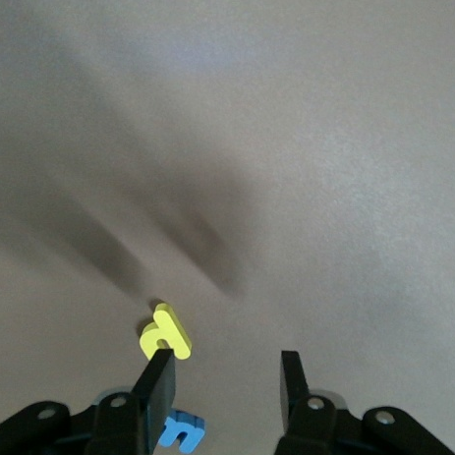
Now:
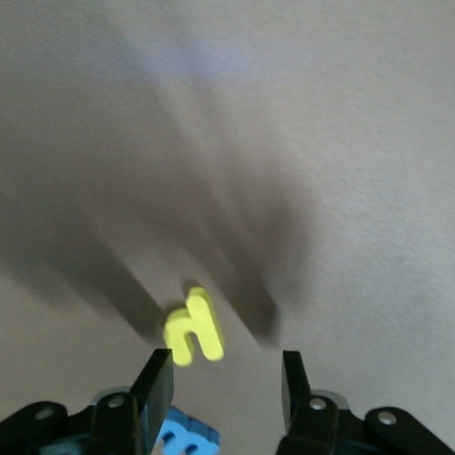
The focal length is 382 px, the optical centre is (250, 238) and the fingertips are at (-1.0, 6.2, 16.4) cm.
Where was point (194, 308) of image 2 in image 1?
[160, 320]
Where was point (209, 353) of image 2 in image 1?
[179, 354]
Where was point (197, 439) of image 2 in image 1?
[185, 427]
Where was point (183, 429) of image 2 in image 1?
[172, 420]
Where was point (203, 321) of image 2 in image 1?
[170, 330]
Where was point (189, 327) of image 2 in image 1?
[159, 336]
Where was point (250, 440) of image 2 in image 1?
[230, 422]
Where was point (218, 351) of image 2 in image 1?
[186, 352]
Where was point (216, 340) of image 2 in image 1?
[183, 344]
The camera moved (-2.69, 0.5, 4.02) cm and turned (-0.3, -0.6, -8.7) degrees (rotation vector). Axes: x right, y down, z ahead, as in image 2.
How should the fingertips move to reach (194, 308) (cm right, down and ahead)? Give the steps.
In image 1: (160, 320)
Lens distortion: small
Corrected for the turn = (160, 320) rotated by (0.3, 0.6, 8.7) degrees = (153, 304)
Disparity in x = 153 - 194 = -41 px
Pixels from centre = 153 - 250 = -97 px
Depth = (focal length * move right - pixels from centre * move ahead) / disparity = (382 * (-2.69) - (-97) * 4.02) / (-41) = (-1027.58 - (-389.94)) / (-41) = -637.64 / (-41) = 15.6 cm
Right of the camera = (x - centre x) * depth / focal length = (194 - 250) * 15.6 / 382 = -2.3 cm
Down from the camera = (y - centre y) * depth / focal length = (308 - 238) * 15.6 / 382 = 2.9 cm
Offset = (right, down, depth) - fingertips = (-2.3, 2.9, 15.6) - (-1.0, 6.2, 16.4) = (-1.3, -3.3, -0.8) cm
Between the fingers? no
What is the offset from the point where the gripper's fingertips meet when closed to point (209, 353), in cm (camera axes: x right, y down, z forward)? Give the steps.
In image 1: (179, 354)
Lens distortion: small
Corrected for the turn = (179, 354) rotated by (0.3, 0.6, 8.7) degrees = (167, 340)
Disparity in x = 167 - 209 = -42 px
Pixels from centre = 167 - 250 = -83 px
Depth = (focal length * move right - pixels from centre * move ahead) / disparity = (382 * (-2.69) - (-83) * 4.02) / (-42) = (-1027.58 - (-333.66)) / (-42) = -693.92 / (-42) = 16.5 cm
Right of the camera = (x - centre x) * depth / focal length = (209 - 250) * 16.5 / 382 = -1.8 cm
Down from the camera = (y - centre y) * depth / focal length = (353 - 238) * 16.5 / 382 = 5.0 cm
Offset = (right, down, depth) - fingertips = (-1.8, 5.0, 16.5) - (-1.0, 6.2, 16.4) = (-0.8, -1.2, 0.1) cm
Between the fingers? maybe
